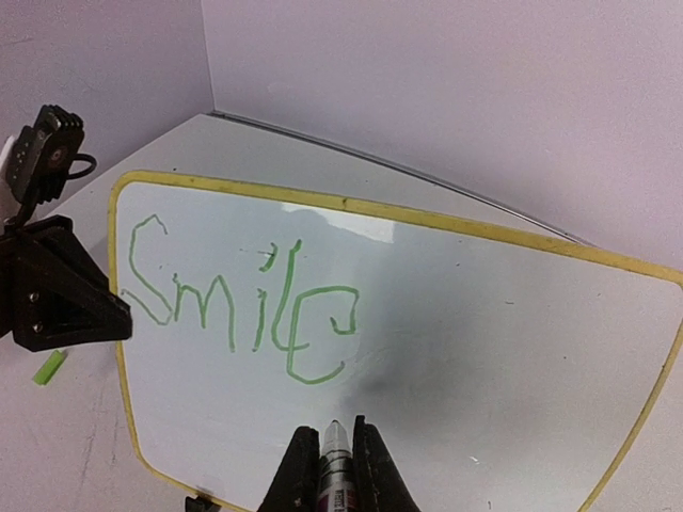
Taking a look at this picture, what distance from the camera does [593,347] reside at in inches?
5.36

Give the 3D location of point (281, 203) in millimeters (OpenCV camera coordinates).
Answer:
(-23, -23, 157)

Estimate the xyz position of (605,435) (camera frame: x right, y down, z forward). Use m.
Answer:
(0.145, 0.096, 0.144)

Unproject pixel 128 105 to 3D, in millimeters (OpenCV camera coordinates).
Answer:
(-345, -256, 517)

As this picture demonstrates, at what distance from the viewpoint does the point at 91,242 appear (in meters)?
0.407

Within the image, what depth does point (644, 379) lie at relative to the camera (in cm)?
13.4

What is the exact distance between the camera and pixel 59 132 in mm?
151

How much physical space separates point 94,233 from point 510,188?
22.86 inches

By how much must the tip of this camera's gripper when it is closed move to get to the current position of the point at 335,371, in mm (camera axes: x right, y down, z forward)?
(-2, 2, 70)

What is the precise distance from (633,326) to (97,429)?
381 mm

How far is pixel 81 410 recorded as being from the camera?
257 mm

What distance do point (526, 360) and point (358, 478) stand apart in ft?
0.356

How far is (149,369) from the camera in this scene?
185 millimetres

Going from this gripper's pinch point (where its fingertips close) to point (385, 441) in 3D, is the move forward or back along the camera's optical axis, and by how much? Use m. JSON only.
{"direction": "forward", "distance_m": 0.073}

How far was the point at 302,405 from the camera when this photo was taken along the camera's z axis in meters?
0.171

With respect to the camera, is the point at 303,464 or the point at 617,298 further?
the point at 617,298

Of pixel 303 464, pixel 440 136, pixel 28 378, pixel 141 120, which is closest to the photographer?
pixel 303 464

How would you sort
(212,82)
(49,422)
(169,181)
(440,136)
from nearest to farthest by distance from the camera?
1. (169,181)
2. (49,422)
3. (440,136)
4. (212,82)

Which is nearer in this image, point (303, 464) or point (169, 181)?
point (303, 464)

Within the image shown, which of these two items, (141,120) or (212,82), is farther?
(212,82)

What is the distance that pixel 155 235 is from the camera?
0.548 feet

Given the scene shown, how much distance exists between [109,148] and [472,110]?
56.8 centimetres

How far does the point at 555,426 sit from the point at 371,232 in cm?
13.4

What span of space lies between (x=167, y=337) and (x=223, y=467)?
91mm

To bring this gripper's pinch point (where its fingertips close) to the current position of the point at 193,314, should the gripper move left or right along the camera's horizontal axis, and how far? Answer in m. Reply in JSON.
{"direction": "left", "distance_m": 0.072}

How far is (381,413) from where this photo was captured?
0.163 metres

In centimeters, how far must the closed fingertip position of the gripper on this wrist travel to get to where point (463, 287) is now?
8.3
